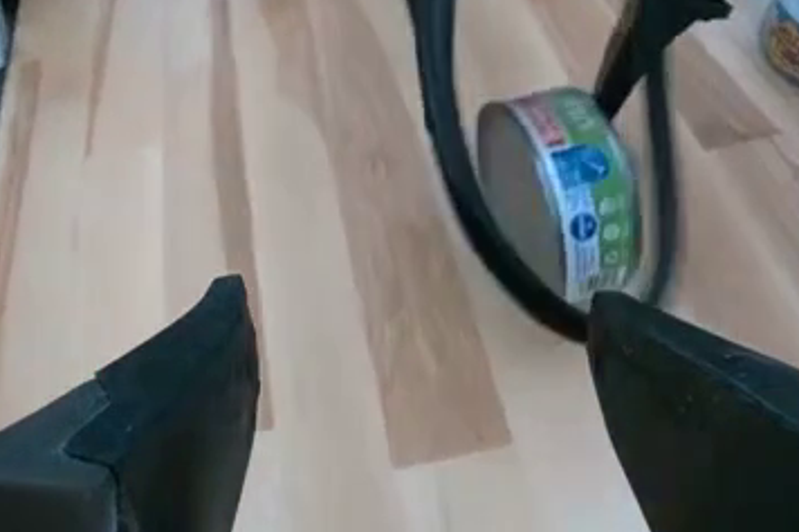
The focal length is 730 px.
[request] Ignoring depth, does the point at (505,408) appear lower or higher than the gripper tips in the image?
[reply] lower
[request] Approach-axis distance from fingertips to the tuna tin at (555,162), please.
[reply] 5.8 in
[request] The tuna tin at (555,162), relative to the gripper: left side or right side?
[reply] right
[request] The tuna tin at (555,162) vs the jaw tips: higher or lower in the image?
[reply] higher
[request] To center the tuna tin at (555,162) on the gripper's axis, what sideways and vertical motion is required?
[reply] 2.2 in to the right; 1.0 in down
